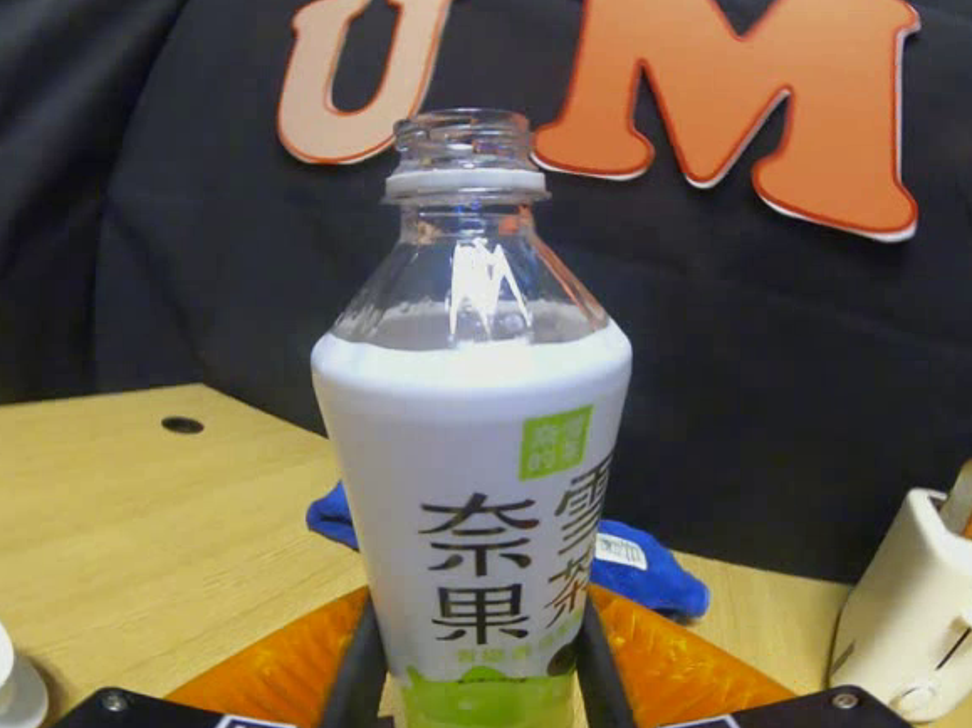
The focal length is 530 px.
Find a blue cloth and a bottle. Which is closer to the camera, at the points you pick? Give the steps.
Blue cloth: pixel (662, 584), depth ≈ 35.4 cm
Bottle: pixel (467, 361), depth ≈ 8.0 cm
Compare the depths: 8.0 < 35.4
Closer to the camera: bottle
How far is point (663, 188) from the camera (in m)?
0.39
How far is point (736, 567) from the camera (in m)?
0.42
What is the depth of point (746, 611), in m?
0.36
